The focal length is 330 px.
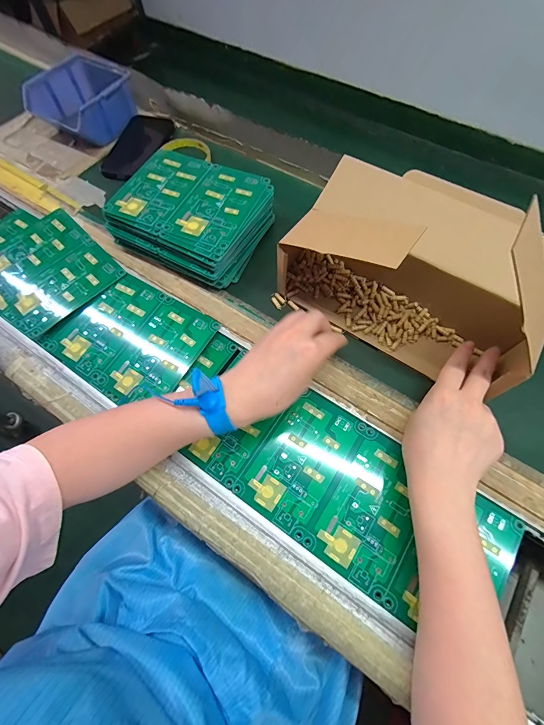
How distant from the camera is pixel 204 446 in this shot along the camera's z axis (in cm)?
35.3

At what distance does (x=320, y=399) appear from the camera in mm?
369

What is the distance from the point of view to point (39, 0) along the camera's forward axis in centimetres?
153.2

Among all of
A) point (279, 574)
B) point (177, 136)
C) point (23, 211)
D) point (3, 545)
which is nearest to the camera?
point (3, 545)

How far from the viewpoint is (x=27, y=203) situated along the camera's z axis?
50.3cm

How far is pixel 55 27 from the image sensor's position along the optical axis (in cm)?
166.3

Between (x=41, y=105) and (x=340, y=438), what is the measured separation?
70.3 centimetres

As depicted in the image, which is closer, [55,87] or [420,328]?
[420,328]

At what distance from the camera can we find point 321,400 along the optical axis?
370 mm

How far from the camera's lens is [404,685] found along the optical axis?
26.1cm

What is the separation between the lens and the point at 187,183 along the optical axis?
1.389 ft

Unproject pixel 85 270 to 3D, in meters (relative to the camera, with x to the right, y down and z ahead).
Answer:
(-0.248, -0.123, 0.438)

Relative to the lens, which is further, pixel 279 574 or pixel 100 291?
pixel 100 291

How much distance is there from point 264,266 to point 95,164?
0.34m

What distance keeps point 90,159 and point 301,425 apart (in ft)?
1.76

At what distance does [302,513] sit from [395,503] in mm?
92

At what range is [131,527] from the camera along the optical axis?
0.45 m

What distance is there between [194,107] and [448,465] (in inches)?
23.50

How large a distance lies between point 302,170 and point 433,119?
143.5cm

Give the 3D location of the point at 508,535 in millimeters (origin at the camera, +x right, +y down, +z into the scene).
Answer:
(223, 163, 311)

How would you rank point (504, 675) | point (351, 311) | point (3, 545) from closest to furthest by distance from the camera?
1. point (504, 675)
2. point (3, 545)
3. point (351, 311)

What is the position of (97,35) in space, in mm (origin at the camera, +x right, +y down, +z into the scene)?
(-944, -1773, 1785)

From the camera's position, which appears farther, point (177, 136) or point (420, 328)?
point (177, 136)
